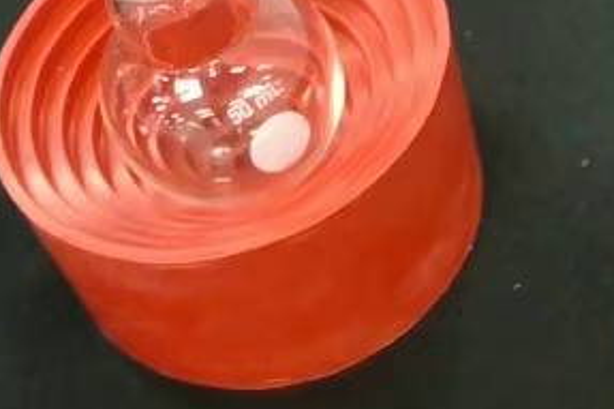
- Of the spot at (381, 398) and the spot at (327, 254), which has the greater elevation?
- The spot at (327, 254) is higher.
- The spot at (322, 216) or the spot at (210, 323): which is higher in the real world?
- The spot at (322, 216) is higher.
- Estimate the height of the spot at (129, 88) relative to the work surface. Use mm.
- It's 53 mm up.
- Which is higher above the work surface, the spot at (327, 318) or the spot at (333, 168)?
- It's the spot at (333, 168).
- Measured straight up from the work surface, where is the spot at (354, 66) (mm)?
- Its height is 33 mm.
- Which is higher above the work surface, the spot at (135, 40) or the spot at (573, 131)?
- The spot at (135, 40) is higher.
